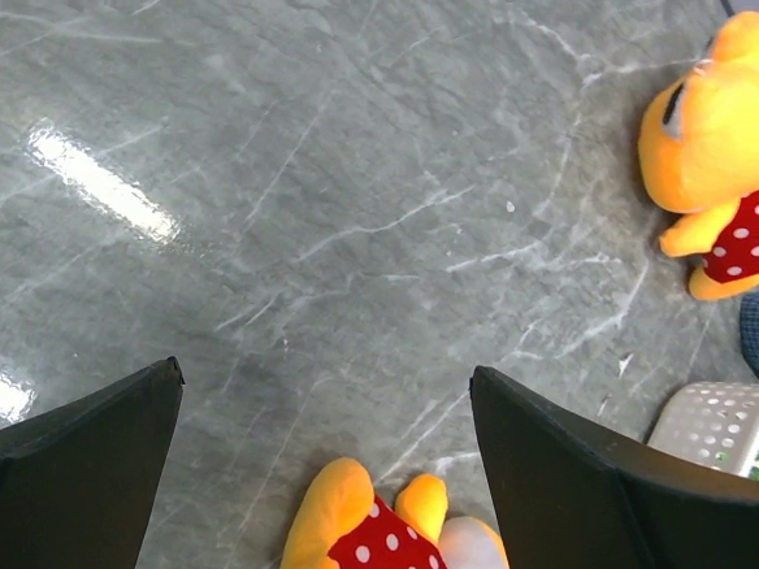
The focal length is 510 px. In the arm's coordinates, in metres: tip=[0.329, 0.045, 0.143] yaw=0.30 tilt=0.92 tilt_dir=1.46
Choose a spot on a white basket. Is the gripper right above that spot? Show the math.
White basket: pixel (708, 425)
Going straight down, the gripper lands at: (219, 333)
Offset right in the picture ≈ 0.359 m
Offset up in the picture ≈ -0.078 m
Picture right, in the arm's axes = (cos(yaw), sin(yaw)) = (cos(0.30), sin(0.30)) = (0.955, 0.296)
Picture up, in the arm's axes = (-sin(yaw), cos(yaw)) = (-0.296, 0.955)
Move = offset right * picture right + offset up * picture up = 0.359 * (0.955, 0.296) + (-0.078) * (-0.296, 0.955) = (0.366, 0.032) m
Target = tip + move = (0.329, 0.045) + (0.366, 0.032) = (0.695, 0.077) m
Length of the move = sqrt(0.366^2 + 0.032^2) = 0.367 m
Lined up (within 0.02 m)? 0.367 >= 0.02, so no
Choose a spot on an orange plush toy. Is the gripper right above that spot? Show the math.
Orange plush toy: pixel (701, 139)
Going straight down, the gripper lands at: (219, 333)
Offset right in the picture ≈ 0.295 m
Offset up in the picture ≈ 0.123 m
Picture right, in the arm's axes = (cos(yaw), sin(yaw)) = (cos(0.30), sin(0.30)) = (0.955, 0.296)
Picture up, in the arm's axes = (-sin(yaw), cos(yaw)) = (-0.296, 0.955)
Move = offset right * picture right + offset up * picture up = 0.295 * (0.955, 0.296) + 0.123 * (-0.296, 0.955) = (0.245, 0.205) m
Target = tip + move = (0.329, 0.045) + (0.245, 0.205) = (0.574, 0.250) m
Length of the move = sqrt(0.245^2 + 0.205^2) = 0.319 m
Lined up (within 0.02 m)? 0.319 >= 0.02, so no
